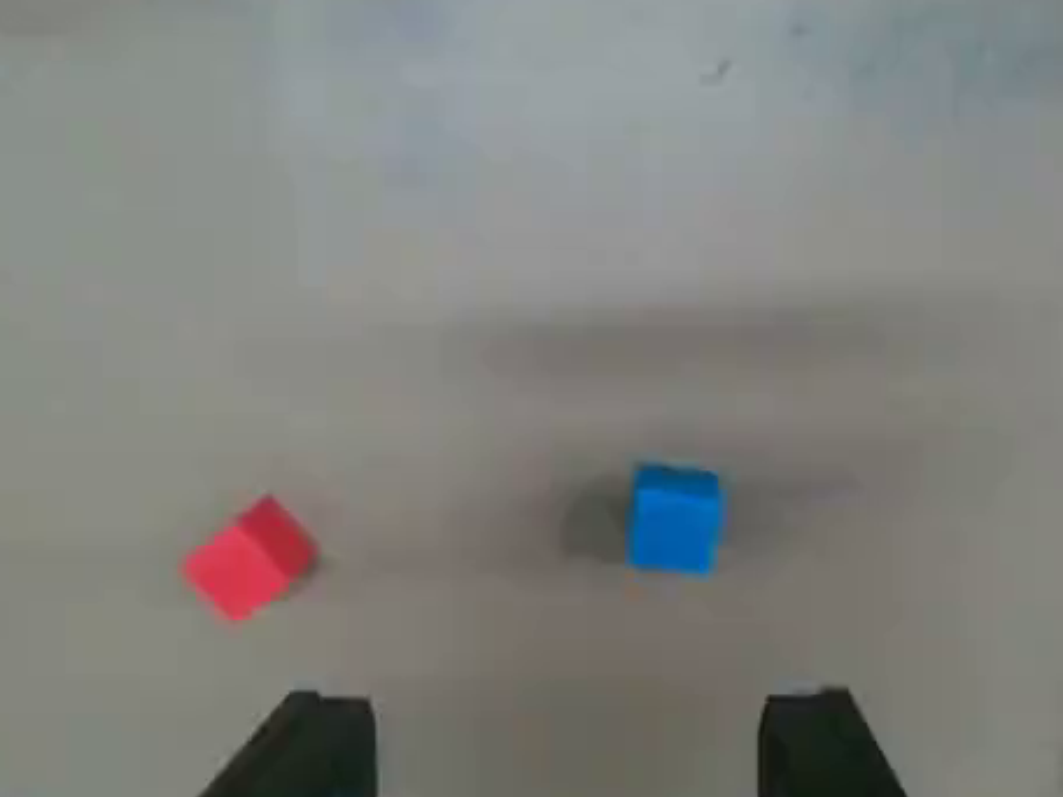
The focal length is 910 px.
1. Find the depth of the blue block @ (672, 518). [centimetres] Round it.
approx. 37 cm
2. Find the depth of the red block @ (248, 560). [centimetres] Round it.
approx. 37 cm
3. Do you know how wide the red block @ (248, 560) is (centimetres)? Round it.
approx. 5 cm
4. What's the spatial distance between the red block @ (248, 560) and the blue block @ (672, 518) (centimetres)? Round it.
approx. 18 cm
